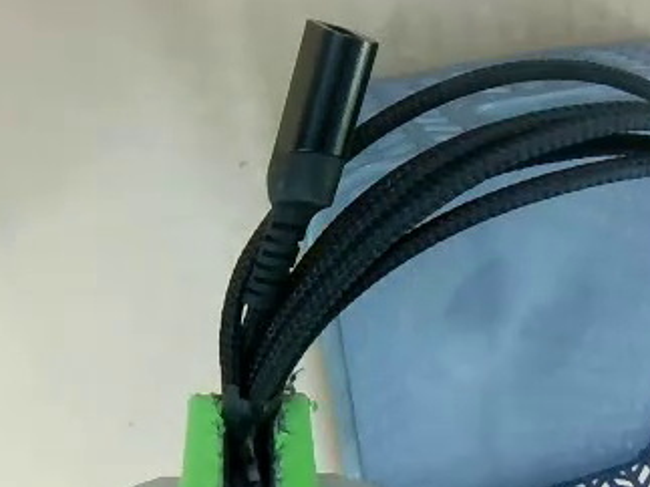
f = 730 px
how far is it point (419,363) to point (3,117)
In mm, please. 245 millimetres
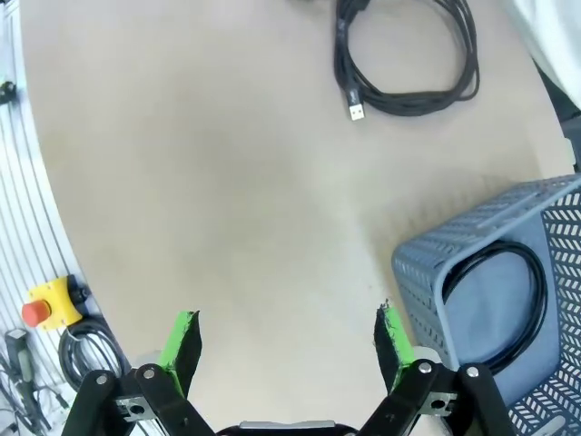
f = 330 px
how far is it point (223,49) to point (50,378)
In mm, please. 647 millimetres
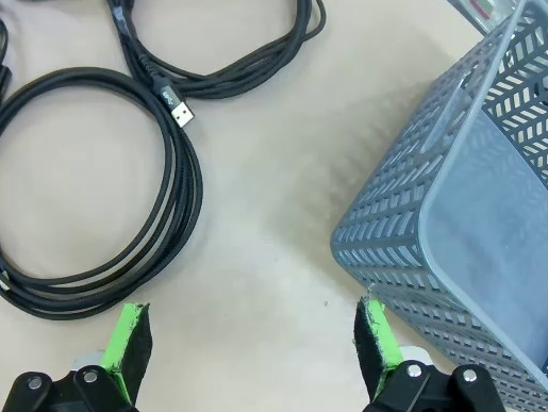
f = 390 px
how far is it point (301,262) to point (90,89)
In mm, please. 191 millimetres
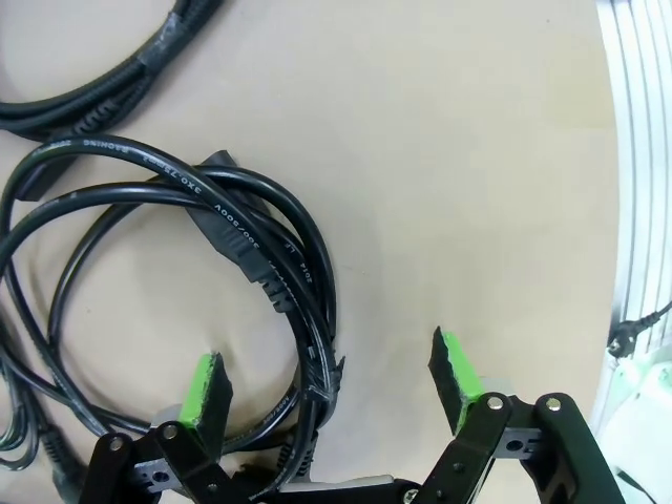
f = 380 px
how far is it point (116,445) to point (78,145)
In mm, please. 92 millimetres
